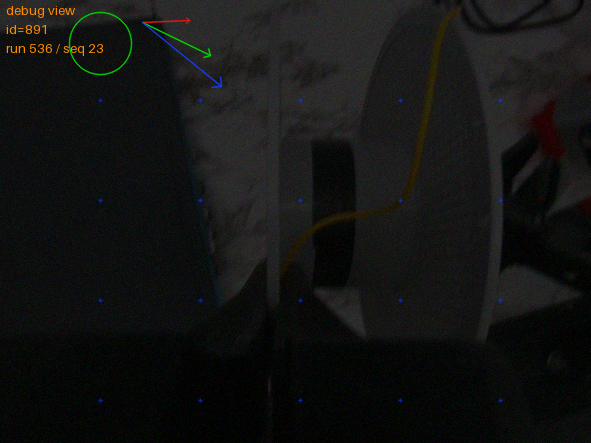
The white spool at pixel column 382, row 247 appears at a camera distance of 0.160 metres.
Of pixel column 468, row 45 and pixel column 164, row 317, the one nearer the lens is pixel column 468, row 45.
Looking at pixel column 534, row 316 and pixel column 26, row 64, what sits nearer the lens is pixel column 26, row 64.
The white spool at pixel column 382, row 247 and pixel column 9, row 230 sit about 0.377 metres from each other.
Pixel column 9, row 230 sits 0.354 metres from the camera.
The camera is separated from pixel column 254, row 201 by 0.442 metres.
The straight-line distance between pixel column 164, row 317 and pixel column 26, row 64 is 0.295 metres.
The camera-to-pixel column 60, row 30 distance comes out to 0.371 metres.
